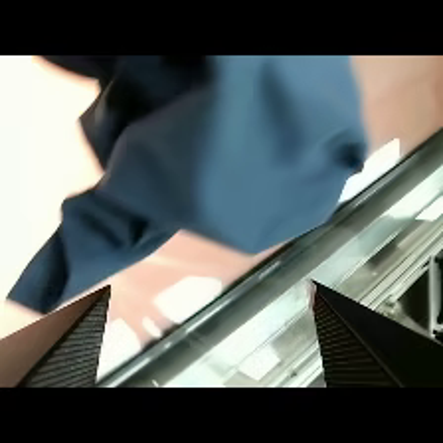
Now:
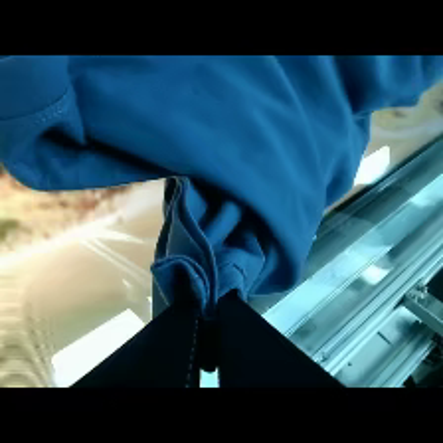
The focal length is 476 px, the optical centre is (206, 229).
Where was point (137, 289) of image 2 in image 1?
hidden
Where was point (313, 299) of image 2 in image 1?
[279, 321]
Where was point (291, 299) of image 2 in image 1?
[256, 323]
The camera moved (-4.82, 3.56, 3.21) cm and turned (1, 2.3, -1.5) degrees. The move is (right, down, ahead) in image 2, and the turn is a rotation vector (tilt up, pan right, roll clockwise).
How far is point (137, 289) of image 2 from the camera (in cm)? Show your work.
In image 1: hidden, so can't triangulate
Depth ≈ 34.0 cm
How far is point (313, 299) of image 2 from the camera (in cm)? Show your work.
In image 1: (279, 321)
Lens distortion: small
With the camera's turn undone = (279, 321) rotated by (-1, -2.3, 1.5) degrees = (257, 331)
Disparity in x = 257 - 313 = -56 px
Pixels from centre = 257 - 206 = 51 px
Depth = (focal length · move right - pixels from centre · move ahead) / disparity = (476 · (-4.82) - 51 · 3.21) / (-56) = (-2294.32 - 163.71) / (-56) = -2458.03 / (-56) = 43.9 cm
